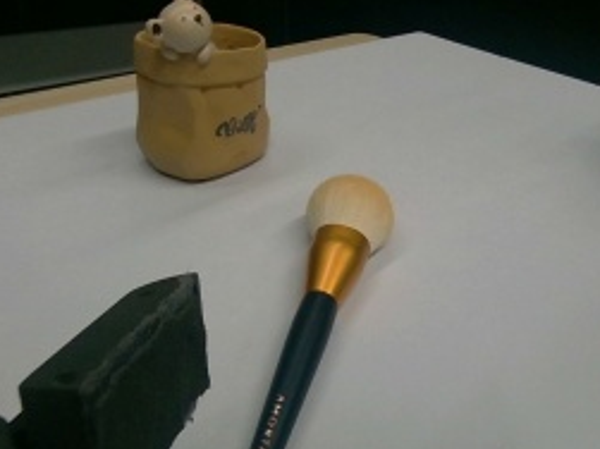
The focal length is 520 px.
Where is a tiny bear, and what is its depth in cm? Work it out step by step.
Pixel: (180, 27)
Edges: (162, 52), (207, 12)
Span in pixels = sqrt((207 - 162)**2 + (52 - 12)**2) = 60 px
Physical span ~ 3.2 cm
Distance = focal length * physical span / span in pixels = 520 * 3.2 / 60 = 27.7 cm
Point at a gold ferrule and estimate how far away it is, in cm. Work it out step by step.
Pixel: (340, 251)
Edges: (311, 252), (360, 271)
Span in pixels = sqrt((360 - 311)**2 + (271 - 252)**2) = 53 px
Physical span ~ 2.5 cm
Distance = focal length * physical span / span in pixels = 520 * 2.5 / 53 = 24.5 cm
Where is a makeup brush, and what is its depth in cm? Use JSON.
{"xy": [350, 213], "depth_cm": 26.2}
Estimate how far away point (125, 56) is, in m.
1.707
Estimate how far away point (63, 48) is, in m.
1.574
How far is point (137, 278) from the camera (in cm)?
25.1
